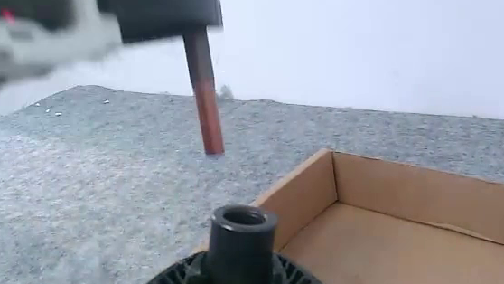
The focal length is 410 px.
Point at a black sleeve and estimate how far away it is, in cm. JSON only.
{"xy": [238, 273], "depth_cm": 10.8}
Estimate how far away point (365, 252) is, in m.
0.236
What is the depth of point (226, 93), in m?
0.513
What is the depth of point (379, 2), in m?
0.371
